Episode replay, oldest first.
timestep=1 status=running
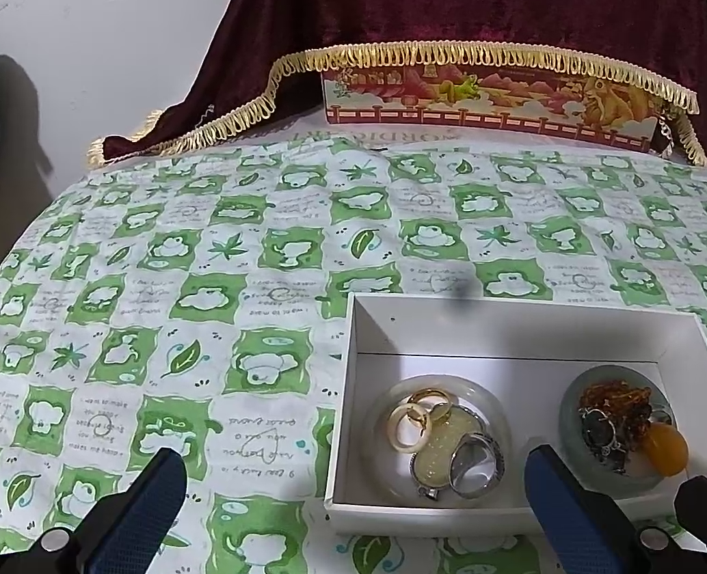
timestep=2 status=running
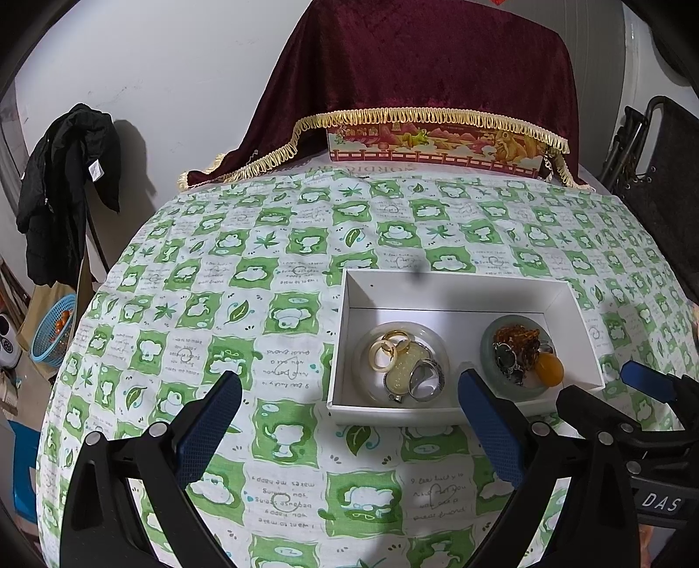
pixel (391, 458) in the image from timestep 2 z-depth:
14 centimeters.
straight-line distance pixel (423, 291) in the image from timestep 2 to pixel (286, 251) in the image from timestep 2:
15 centimeters.
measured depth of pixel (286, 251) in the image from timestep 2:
27 centimeters.
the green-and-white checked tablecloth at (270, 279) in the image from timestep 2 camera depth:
24 centimeters.
